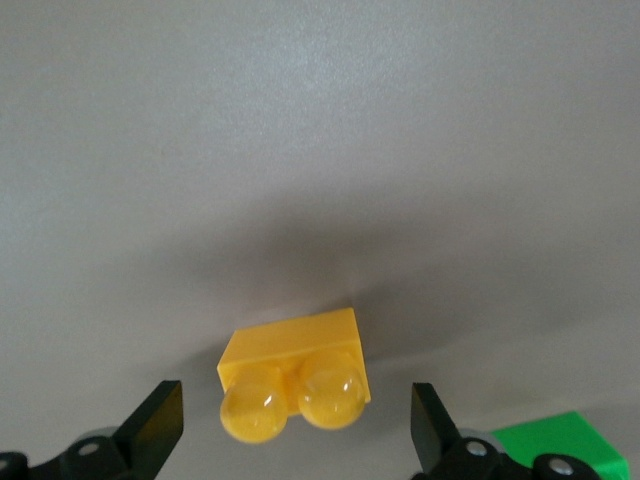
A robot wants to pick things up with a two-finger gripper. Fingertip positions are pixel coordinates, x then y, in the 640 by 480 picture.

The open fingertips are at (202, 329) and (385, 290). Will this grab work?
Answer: No

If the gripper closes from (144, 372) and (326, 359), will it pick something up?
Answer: No

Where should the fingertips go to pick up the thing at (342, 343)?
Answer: [[215, 377], [376, 347]]

